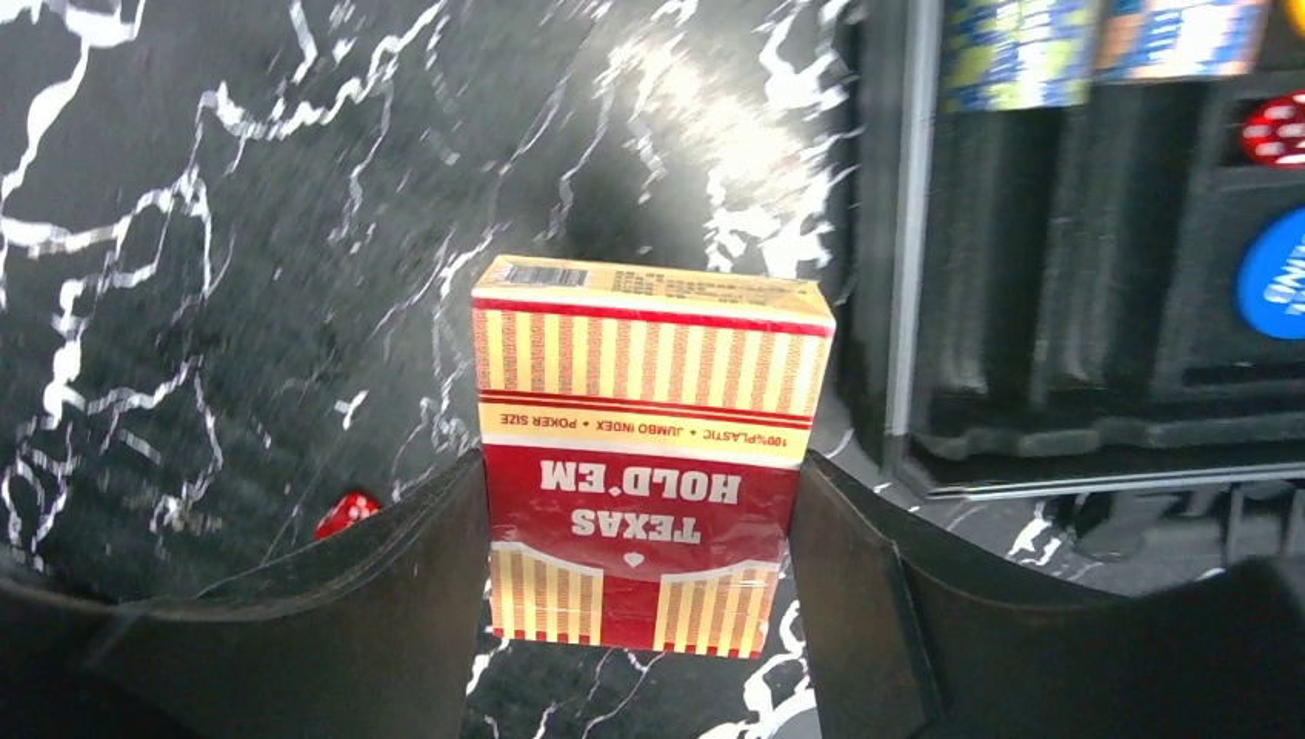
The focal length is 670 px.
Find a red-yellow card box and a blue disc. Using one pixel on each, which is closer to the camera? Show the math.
Red-yellow card box: pixel (647, 447), depth ≈ 13.0 cm
Blue disc: pixel (1273, 274), depth ≈ 23.4 cm
Compare the depths: 13.0 < 23.4
Answer: red-yellow card box
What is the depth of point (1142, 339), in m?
0.23
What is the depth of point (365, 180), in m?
0.22
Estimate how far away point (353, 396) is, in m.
0.25
